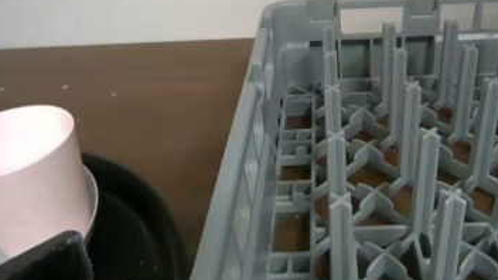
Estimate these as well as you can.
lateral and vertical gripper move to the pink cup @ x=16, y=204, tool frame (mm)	170 left, 101 down
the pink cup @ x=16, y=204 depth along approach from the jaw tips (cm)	14.1
